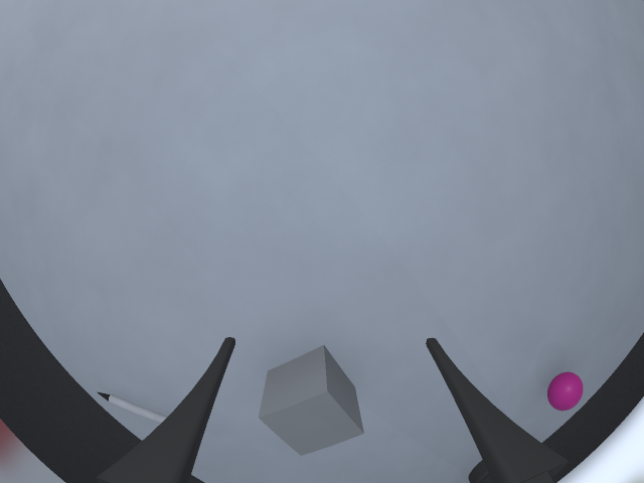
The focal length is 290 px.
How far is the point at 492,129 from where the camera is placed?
15.0cm

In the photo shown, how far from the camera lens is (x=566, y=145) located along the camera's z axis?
0.500ft

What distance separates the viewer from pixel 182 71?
0.137 m

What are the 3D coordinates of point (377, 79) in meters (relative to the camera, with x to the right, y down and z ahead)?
(0.031, -0.090, 0.143)

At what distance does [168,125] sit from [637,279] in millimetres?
463

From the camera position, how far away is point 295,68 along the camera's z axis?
0.140m

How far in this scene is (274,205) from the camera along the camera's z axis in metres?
0.158

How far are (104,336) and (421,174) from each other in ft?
0.840

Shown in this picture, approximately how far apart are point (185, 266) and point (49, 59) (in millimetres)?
209

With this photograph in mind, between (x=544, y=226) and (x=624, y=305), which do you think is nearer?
(x=544, y=226)

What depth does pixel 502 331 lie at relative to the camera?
0.184 meters

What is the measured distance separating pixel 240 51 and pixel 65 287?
0.707 ft

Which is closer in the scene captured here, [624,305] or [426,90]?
[426,90]

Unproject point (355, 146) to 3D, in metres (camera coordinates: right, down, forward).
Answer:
(0.018, -0.052, 0.152)

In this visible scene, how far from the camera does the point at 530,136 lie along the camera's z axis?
151 millimetres

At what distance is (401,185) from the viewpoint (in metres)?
0.157
